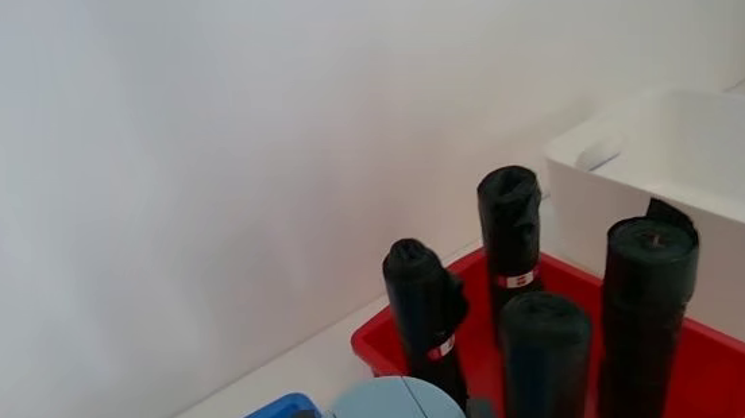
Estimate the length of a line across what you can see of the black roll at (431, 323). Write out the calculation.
Real span ≈ 4.5 cm
Edges: (398, 332), (465, 315)
Span in the image = √((465 − 398)² + (332 − 315)²) = 69 px
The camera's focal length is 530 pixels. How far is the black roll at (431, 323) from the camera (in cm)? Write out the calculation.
Distance from the camera = focal length × real span ÷ span in the image = 530 × 4.5 ÷ 69 = 34.6 cm
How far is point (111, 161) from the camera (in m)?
0.359
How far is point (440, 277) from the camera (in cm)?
32.4
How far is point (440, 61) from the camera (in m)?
0.481
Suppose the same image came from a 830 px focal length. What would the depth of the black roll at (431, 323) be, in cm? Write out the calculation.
Distance from the camera = focal length × real span ÷ span in the image = 830 × 4.5 ÷ 69 = 54.1 cm
